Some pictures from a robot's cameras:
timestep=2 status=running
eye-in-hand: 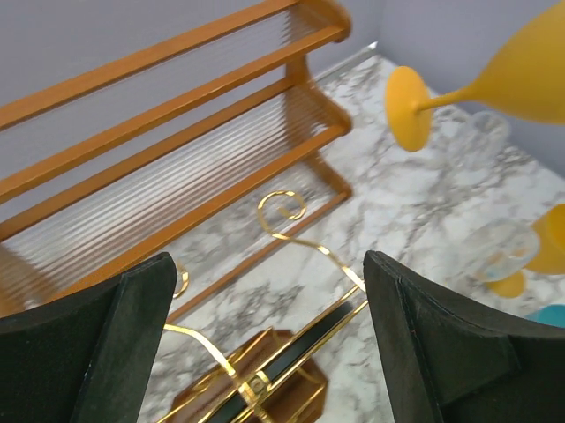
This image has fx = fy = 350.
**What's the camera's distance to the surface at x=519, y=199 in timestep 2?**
It's 26.0 inches away.

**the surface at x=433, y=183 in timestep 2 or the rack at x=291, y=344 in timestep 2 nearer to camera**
The rack at x=291, y=344 in timestep 2 is closer.

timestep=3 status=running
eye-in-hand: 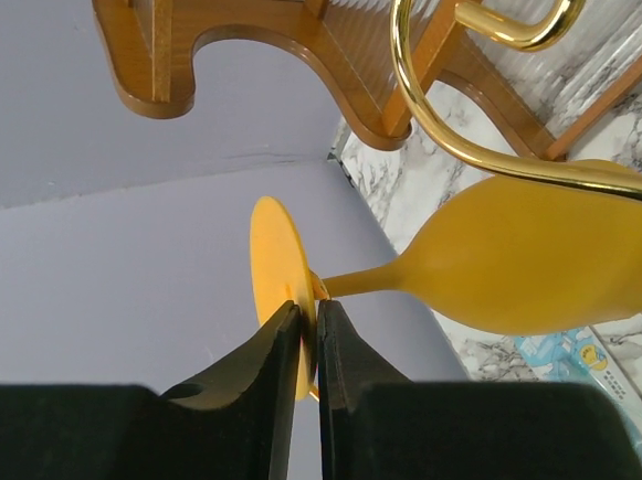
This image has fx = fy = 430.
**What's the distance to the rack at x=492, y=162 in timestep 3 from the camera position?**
Depth: 3.4 inches.

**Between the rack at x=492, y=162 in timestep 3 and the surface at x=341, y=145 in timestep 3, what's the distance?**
They're about 22.7 inches apart.

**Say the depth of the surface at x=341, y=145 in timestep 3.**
The camera is 25.5 inches from the surface at x=341, y=145 in timestep 3.

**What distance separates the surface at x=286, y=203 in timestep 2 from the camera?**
Roughly 24.9 inches from the viewpoint.

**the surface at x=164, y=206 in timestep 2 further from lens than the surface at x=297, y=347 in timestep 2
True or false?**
True.

